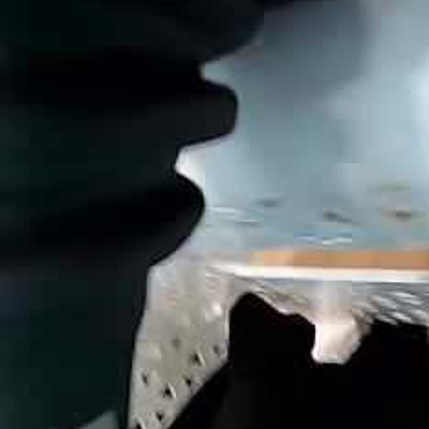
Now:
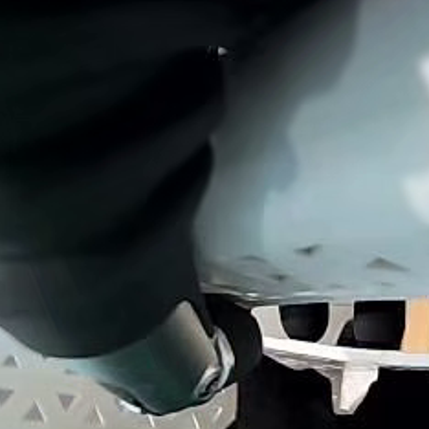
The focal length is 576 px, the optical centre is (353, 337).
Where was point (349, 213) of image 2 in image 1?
moved
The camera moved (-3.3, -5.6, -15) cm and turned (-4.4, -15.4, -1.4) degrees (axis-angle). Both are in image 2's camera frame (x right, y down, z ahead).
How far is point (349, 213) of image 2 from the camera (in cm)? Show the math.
Same point in image 1: it moved, so can't triangulate
Estimated depth ≈ 6.7 cm
